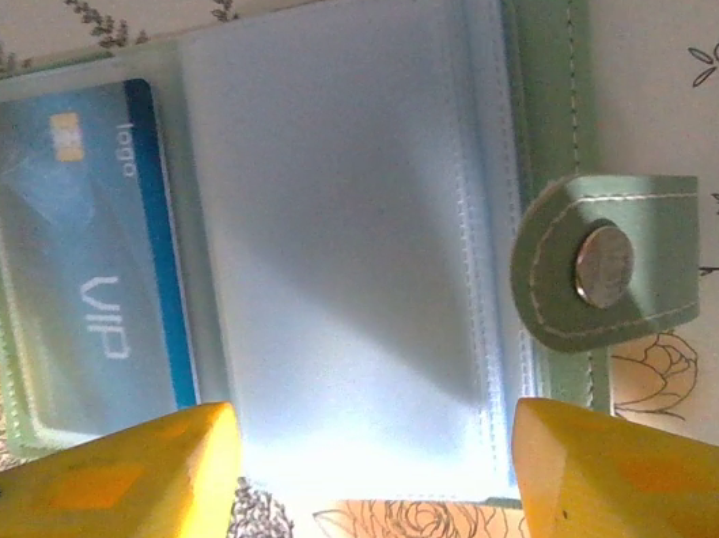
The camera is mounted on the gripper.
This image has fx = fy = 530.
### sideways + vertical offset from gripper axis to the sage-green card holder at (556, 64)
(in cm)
3.2 cm to the right; 5.8 cm up

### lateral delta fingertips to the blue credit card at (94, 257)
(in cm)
6.9 cm to the left

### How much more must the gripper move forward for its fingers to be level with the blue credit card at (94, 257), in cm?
~4.6 cm

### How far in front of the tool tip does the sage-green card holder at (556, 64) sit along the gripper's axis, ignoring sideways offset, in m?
~0.028 m

